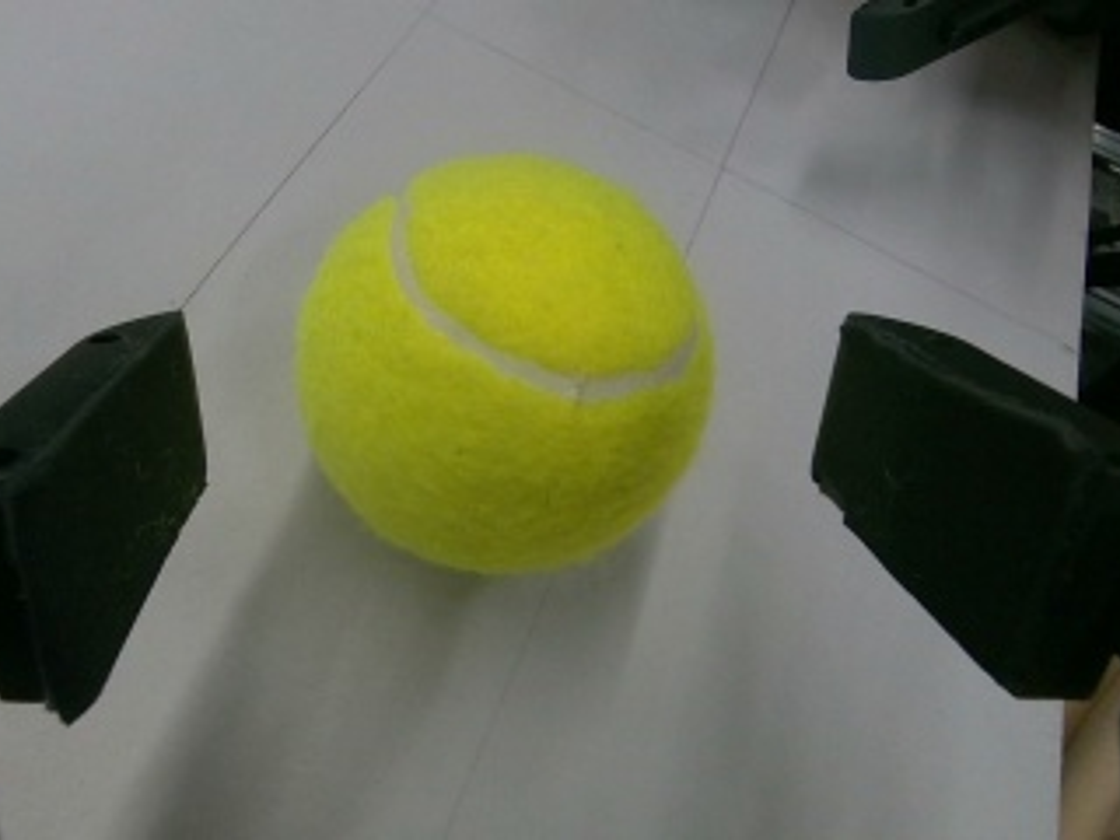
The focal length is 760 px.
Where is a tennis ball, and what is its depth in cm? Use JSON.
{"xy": [505, 358], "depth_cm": 9.6}
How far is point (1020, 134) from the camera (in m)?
0.24
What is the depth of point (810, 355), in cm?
18.6
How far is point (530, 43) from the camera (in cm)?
21.3
